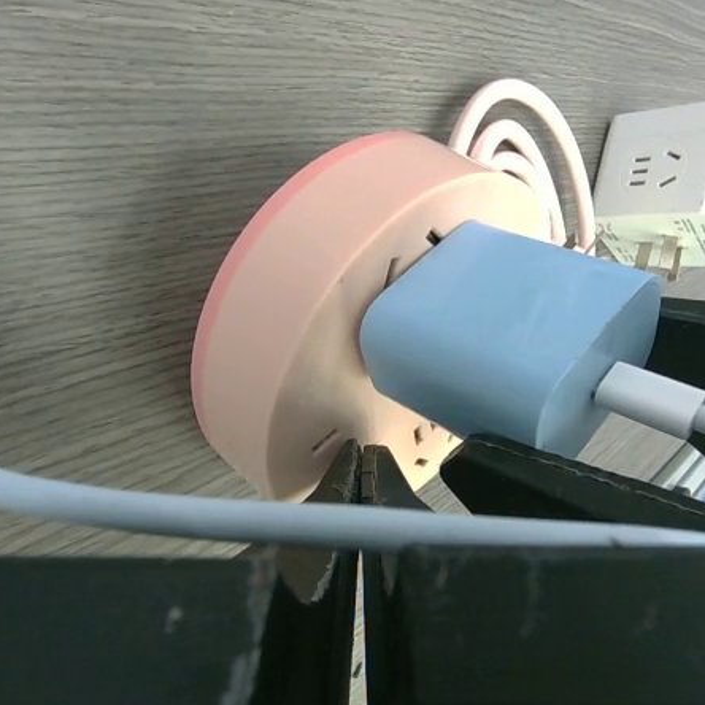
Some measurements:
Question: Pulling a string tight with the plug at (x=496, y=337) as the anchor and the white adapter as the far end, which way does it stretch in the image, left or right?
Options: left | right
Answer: right

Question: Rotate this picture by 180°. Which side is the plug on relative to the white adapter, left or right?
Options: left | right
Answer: right

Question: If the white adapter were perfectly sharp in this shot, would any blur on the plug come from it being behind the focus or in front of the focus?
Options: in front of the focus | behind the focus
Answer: in front of the focus

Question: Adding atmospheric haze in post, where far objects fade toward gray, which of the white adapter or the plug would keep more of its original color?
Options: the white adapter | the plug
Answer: the plug

